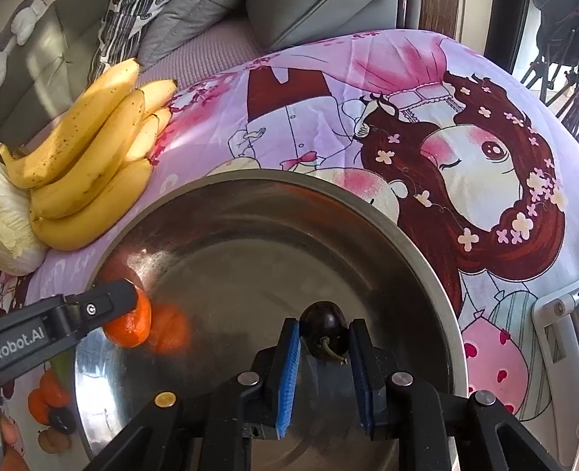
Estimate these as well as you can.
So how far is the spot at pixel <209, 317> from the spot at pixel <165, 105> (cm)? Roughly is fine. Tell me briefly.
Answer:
The spot at pixel <209, 317> and the spot at pixel <165, 105> are 26cm apart.
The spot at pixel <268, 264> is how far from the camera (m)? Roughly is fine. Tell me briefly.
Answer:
Along the camera's viewing axis, the spot at pixel <268, 264> is 0.16m out.
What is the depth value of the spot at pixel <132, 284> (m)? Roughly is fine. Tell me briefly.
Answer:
The spot at pixel <132, 284> sits 0.14m from the camera.
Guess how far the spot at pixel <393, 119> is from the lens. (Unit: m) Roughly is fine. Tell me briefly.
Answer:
The distance between the lens and the spot at pixel <393, 119> is 0.19m.
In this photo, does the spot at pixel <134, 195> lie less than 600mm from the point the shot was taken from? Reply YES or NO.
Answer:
YES
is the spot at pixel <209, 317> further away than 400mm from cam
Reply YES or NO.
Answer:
NO
